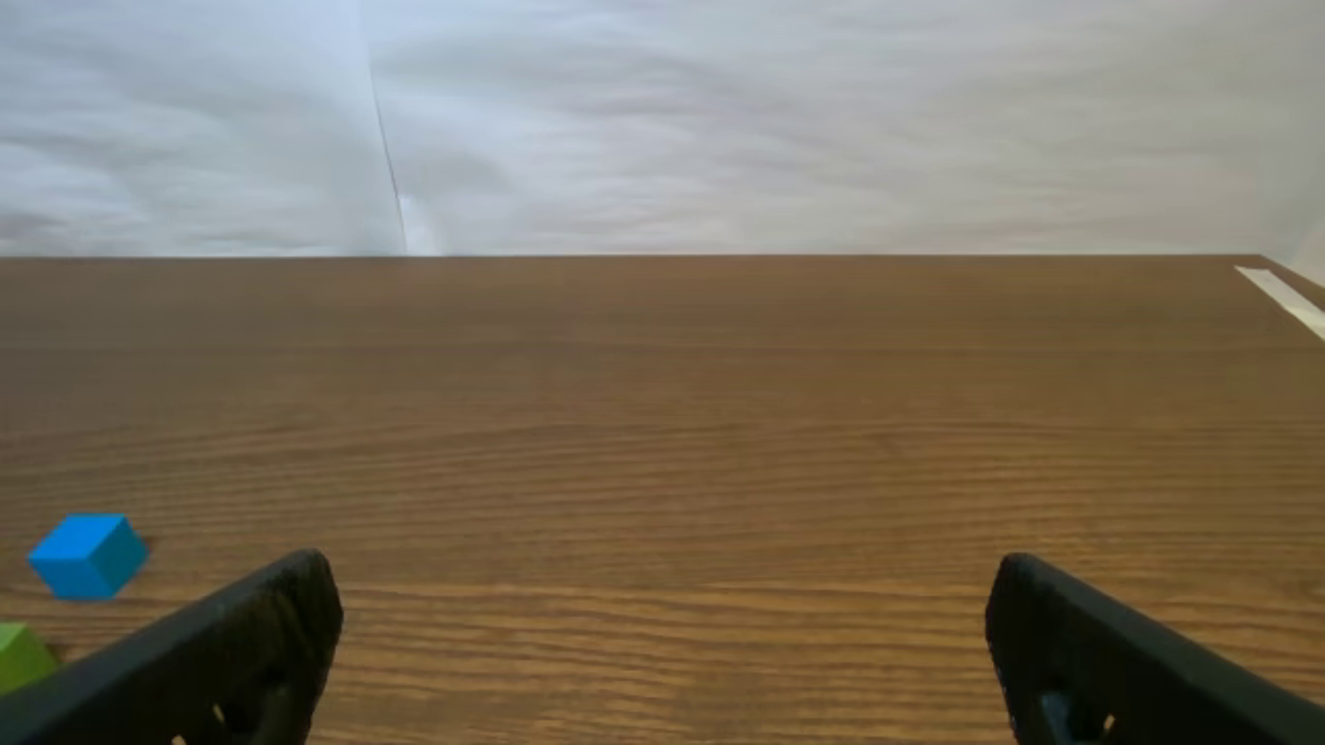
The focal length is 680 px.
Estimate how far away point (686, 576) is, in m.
0.317
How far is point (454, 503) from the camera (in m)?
0.359
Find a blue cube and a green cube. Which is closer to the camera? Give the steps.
Blue cube: pixel (90, 555), depth ≈ 29.6 cm
Green cube: pixel (34, 659), depth ≈ 26.2 cm
Comparison: 26.2 < 29.6
Answer: green cube
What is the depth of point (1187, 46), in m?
0.532
